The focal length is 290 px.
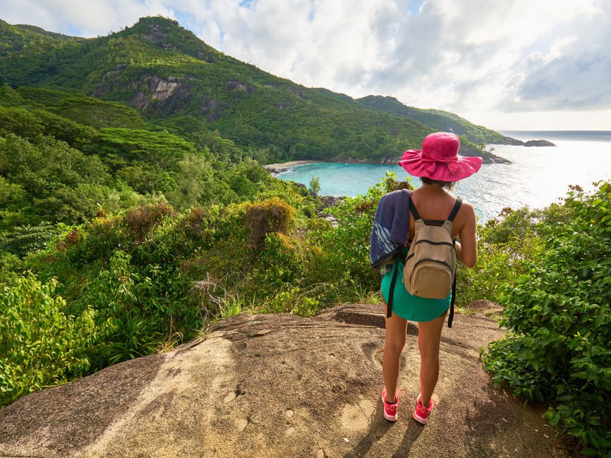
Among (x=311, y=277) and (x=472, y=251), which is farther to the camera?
(x=311, y=277)

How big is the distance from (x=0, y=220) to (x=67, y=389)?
2024 centimetres

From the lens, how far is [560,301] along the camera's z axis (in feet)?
6.62

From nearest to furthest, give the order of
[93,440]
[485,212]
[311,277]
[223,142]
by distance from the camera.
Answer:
[93,440] → [311,277] → [485,212] → [223,142]

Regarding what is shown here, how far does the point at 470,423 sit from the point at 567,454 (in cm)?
59

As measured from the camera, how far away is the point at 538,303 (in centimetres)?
218

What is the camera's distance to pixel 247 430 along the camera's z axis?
7.48 feet

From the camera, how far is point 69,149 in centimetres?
2722

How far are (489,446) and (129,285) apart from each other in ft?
19.1

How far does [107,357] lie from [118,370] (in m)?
1.78

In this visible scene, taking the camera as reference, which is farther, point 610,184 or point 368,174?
point 368,174

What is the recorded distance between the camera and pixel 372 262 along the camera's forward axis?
198 cm

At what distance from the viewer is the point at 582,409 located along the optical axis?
1842mm

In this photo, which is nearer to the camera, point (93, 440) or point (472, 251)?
point (472, 251)

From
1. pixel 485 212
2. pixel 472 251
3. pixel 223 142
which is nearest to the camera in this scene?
pixel 472 251

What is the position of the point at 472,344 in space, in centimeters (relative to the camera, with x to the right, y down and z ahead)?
(205, 142, 350)

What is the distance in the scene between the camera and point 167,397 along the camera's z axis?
259 cm

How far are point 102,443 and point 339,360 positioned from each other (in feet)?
6.81

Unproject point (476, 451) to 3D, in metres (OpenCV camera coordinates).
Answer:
(1.25, 1.63, 2.08)

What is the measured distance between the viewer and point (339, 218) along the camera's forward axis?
707cm

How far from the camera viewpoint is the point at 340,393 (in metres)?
2.62

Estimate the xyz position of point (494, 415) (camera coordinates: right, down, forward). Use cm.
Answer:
(156, 154, 234)

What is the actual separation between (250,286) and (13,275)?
7.70m
